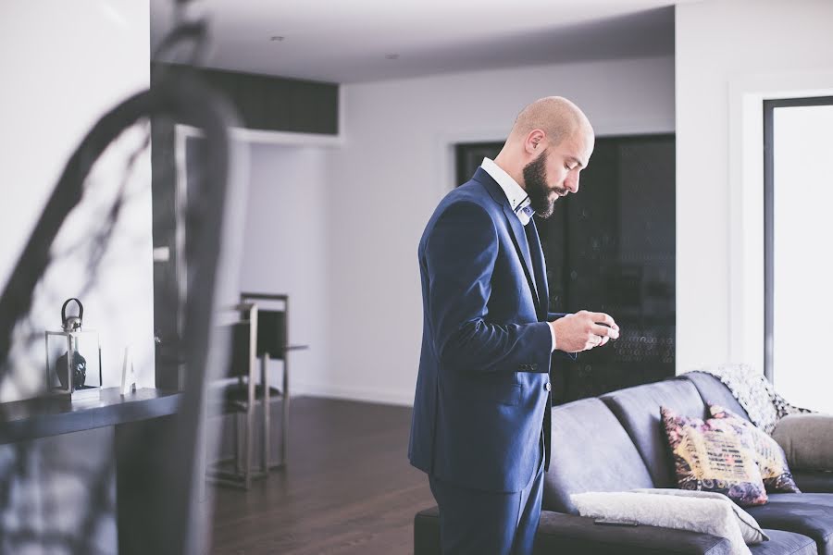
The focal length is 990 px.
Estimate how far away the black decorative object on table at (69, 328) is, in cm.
270.1
